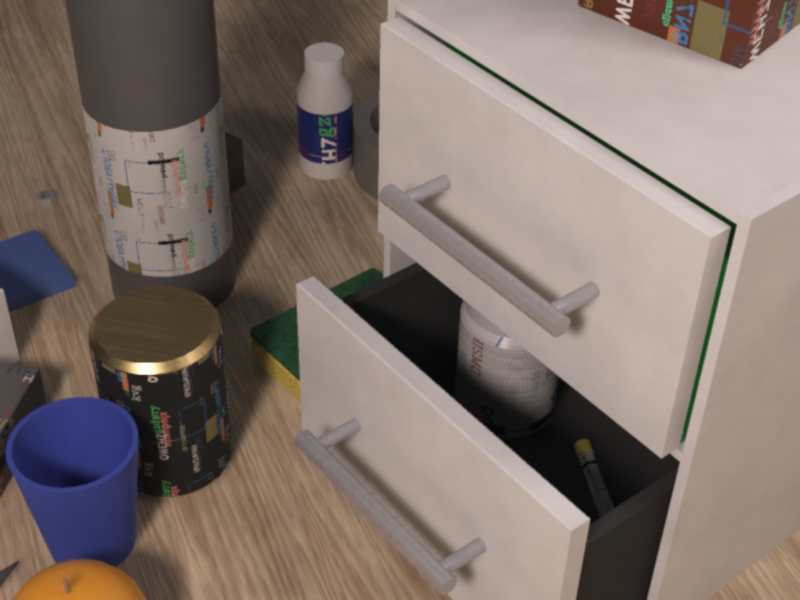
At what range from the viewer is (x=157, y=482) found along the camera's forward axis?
29.72 inches

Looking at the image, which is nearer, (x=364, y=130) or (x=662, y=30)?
(x=662, y=30)

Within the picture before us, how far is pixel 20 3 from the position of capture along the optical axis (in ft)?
4.040

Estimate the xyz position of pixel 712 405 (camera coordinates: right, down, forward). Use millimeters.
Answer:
(142, 48, 583)

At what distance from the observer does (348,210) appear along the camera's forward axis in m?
0.991

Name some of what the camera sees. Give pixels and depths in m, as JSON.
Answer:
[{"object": "nut", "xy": [45, 198], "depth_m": 0.983}, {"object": "cup", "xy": [75, 459], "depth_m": 0.735}]

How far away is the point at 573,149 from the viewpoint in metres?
0.562

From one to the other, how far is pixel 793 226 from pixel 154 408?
36.1 centimetres

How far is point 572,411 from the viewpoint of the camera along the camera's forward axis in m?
0.819

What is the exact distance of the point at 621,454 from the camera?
0.792 meters

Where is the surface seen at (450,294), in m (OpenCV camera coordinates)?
(0.031, -0.003, 0.788)

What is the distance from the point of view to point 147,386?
704mm

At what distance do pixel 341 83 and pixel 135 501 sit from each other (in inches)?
15.49

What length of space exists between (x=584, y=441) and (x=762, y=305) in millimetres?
245

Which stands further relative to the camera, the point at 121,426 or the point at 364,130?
the point at 364,130

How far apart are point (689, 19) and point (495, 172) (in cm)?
11.5

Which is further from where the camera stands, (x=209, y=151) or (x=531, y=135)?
(x=209, y=151)

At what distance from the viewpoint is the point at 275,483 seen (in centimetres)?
78.0
